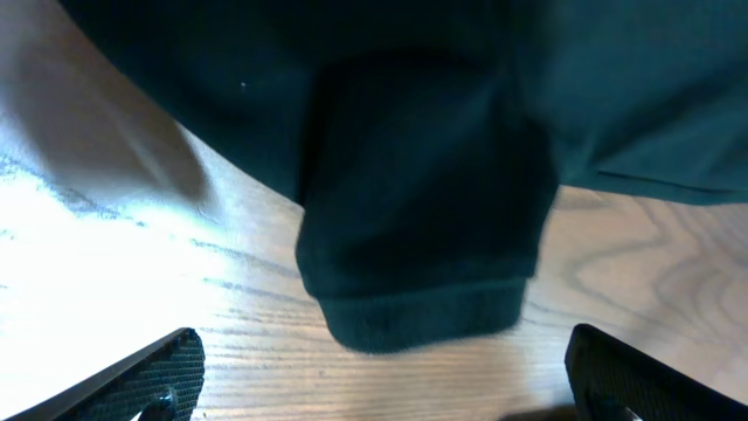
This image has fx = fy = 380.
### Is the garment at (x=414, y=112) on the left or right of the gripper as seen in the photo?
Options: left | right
right

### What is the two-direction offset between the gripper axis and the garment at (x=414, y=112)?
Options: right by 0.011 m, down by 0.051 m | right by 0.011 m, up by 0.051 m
right by 0.011 m, up by 0.051 m

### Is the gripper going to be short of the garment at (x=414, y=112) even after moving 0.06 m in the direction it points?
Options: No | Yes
No

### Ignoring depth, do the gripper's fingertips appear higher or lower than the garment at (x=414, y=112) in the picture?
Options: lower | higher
lower

